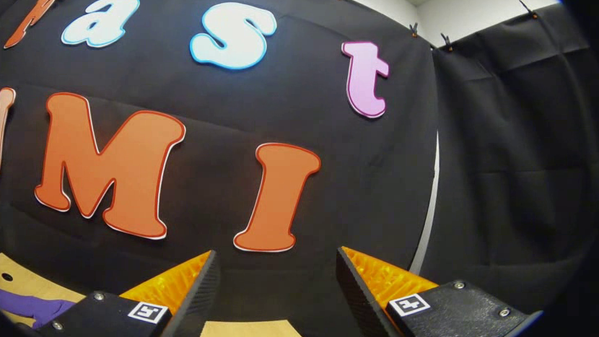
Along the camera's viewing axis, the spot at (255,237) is 20.0 inches out.
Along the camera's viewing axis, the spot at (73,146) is 11.5 inches out.
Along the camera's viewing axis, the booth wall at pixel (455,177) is 27.2 inches out.
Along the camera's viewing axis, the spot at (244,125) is 18.2 inches out.
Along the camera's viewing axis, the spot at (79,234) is 12.9 inches out.
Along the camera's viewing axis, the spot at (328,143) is 21.9 inches out.
